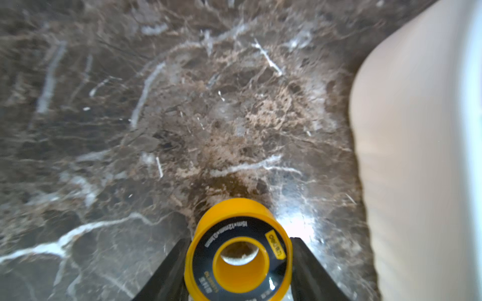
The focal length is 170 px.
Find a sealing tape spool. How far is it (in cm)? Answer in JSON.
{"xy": [238, 221], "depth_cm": 8.1}
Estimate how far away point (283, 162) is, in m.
0.112
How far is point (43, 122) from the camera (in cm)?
10.1
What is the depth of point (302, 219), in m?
0.116
